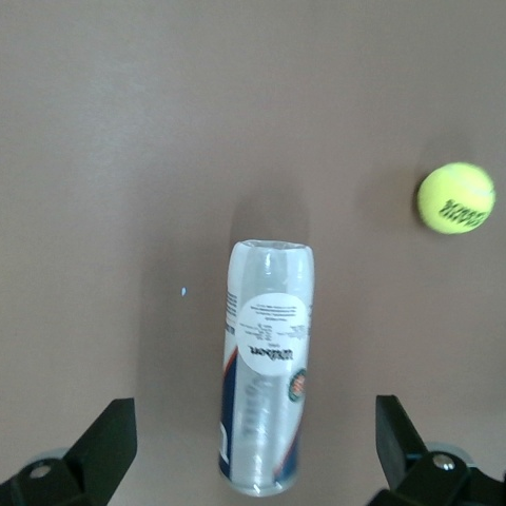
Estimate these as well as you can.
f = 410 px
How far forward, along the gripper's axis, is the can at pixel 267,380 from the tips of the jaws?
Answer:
Approx. 16.8 cm.
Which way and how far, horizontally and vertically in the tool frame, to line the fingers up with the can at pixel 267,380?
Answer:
0.1 cm left / 6.4 cm down.
